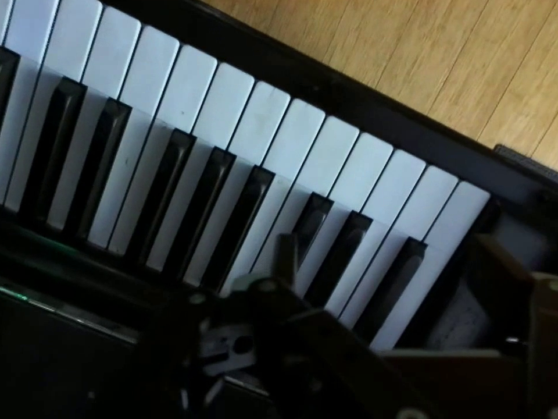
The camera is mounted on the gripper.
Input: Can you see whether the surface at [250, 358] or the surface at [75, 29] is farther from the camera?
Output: The surface at [75, 29]
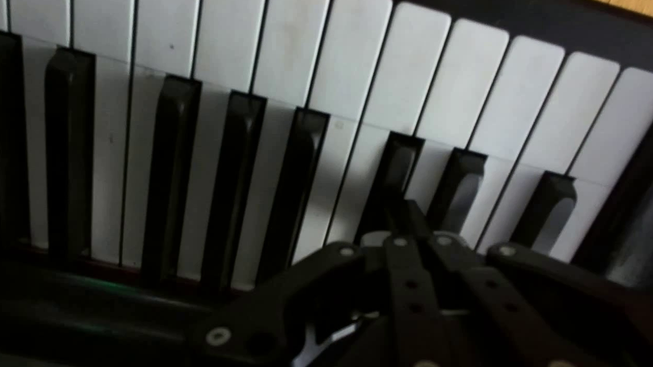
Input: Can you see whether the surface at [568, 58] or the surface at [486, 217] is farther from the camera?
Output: The surface at [486, 217]
